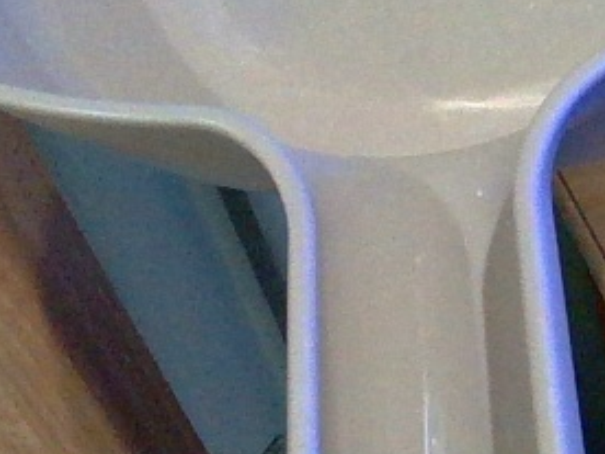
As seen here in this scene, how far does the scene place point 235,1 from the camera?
0.637 feet

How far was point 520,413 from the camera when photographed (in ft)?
0.27

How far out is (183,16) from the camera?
197 millimetres

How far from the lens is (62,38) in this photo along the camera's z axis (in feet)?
0.64

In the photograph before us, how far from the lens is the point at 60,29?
7.69 inches

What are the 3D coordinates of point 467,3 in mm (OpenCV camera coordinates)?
(33, -44, 176)

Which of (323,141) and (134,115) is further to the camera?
(323,141)

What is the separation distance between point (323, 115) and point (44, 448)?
0.27 meters

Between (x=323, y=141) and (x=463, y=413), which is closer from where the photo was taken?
(x=463, y=413)

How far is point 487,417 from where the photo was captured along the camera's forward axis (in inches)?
3.64

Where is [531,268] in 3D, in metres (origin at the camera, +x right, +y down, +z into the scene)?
(0.022, 0.004, 0.083)

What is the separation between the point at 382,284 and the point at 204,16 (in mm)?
111

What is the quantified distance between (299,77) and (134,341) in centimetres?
26.9

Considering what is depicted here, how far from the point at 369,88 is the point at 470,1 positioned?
2.6 cm

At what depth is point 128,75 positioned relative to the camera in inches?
7.49

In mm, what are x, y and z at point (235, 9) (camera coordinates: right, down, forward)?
(-14, -47, 194)

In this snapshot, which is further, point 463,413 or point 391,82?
point 391,82

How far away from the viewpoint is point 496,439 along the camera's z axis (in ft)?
0.29

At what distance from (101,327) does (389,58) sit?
25.7 centimetres

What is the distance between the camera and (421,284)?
0.337ft

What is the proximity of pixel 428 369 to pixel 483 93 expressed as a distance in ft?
0.28
